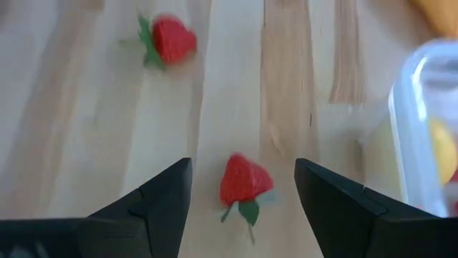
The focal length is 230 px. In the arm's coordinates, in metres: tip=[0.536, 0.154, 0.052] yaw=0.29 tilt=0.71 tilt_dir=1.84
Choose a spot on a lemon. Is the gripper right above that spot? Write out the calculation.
Lemon: at (444, 145)
Where the gripper would land: (245, 178)
Error right in the image ≈ 0.117 m
Error up in the image ≈ 0.017 m
Image right, in the arm's axes = (cos(yaw), sin(yaw)) = (cos(0.29), sin(0.29)) = (0.958, 0.286)
Image up, in the arm's axes = (-sin(yaw), cos(yaw)) = (-0.286, 0.958)
Move = error right · image right + error up · image up = 0.117 · (0.958, 0.286) + 0.017 · (-0.286, 0.958) = (0.107, 0.050) m
Goal = tip + move = (0.536, 0.154) + (0.107, 0.050) = (0.643, 0.204) m
Distance to move = √(0.107² + 0.050²) = 0.118 m
Lined up (within 0.02 m)? 0.118 ≥ 0.02, so no
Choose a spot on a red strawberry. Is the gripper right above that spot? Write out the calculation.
Red strawberry: at (174, 39)
Where the gripper would land: (245, 178)
Error right in the image ≈ -0.052 m
Error up in the image ≈ 0.106 m
Image right, in the arm's axes = (cos(yaw), sin(yaw)) = (cos(0.29), sin(0.29)) = (0.958, 0.286)
Image up, in the arm's axes = (-sin(yaw), cos(yaw)) = (-0.286, 0.958)
Move = error right · image right + error up · image up = -0.052 · (0.958, 0.286) + 0.106 · (-0.286, 0.958) = (-0.080, 0.087) m
Goal = tip + move = (0.536, 0.154) + (-0.080, 0.087) = (0.456, 0.241) m
Distance to move = √((-0.080)² + 0.087²) = 0.118 m
Lined up (within 0.02 m)? 0.118 ≥ 0.02, so no
